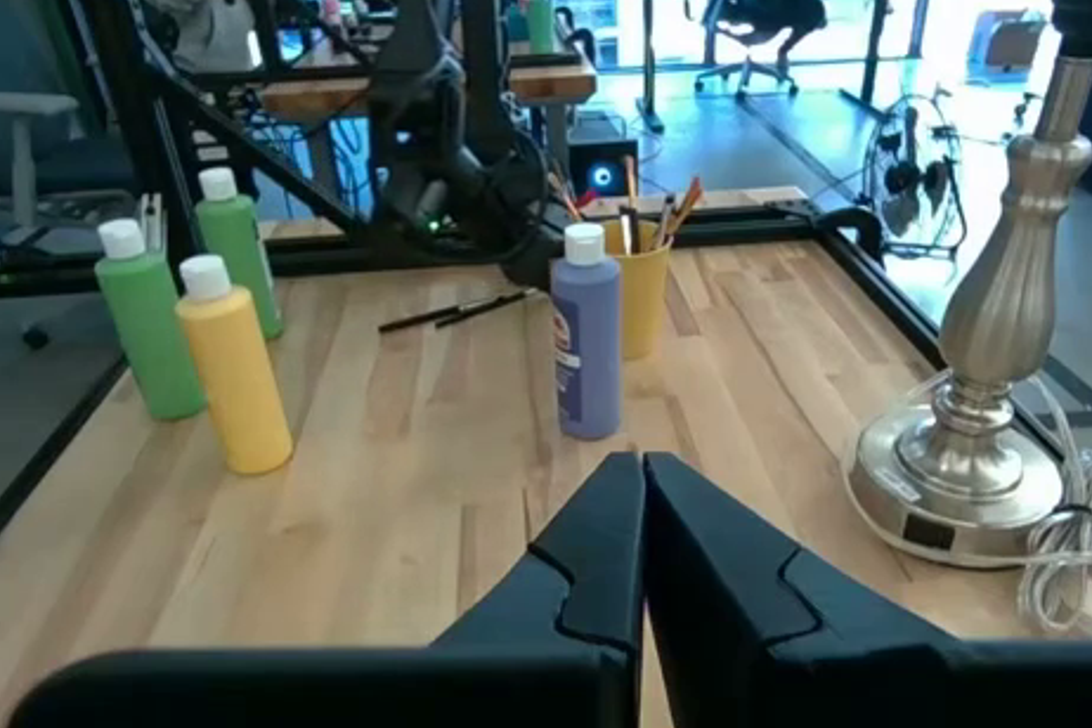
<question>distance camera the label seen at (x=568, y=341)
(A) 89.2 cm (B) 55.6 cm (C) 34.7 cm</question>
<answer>(B)</answer>
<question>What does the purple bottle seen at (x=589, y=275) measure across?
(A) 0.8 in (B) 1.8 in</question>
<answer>(B)</answer>
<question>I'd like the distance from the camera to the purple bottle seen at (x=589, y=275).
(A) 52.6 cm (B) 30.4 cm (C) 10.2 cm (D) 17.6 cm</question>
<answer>(A)</answer>
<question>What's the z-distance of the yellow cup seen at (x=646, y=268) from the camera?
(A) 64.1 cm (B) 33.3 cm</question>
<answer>(A)</answer>
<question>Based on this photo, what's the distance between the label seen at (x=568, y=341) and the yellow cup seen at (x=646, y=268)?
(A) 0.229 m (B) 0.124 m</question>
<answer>(B)</answer>
